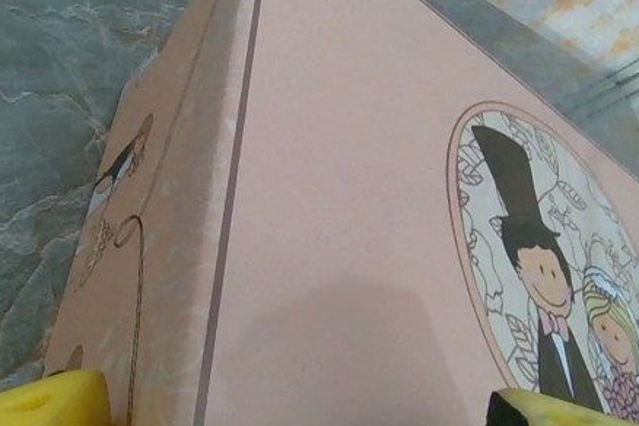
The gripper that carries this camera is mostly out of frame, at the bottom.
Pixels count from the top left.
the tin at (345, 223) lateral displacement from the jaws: 0.008 meters right
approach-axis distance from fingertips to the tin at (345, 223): 0.023 meters
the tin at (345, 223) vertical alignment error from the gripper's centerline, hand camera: 0.024 meters up
